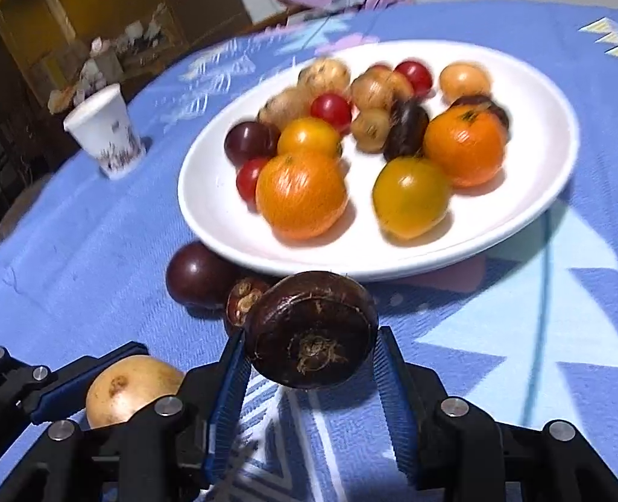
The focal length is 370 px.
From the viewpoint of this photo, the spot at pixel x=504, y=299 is 15 centimeters away.
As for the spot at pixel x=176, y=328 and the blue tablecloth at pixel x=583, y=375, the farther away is the spot at pixel x=176, y=328.
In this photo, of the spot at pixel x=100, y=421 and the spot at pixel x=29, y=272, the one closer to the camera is the spot at pixel x=100, y=421.
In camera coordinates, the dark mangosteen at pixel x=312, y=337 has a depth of 11 centimeters.
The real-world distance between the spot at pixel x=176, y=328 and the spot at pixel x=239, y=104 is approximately 19 centimeters.
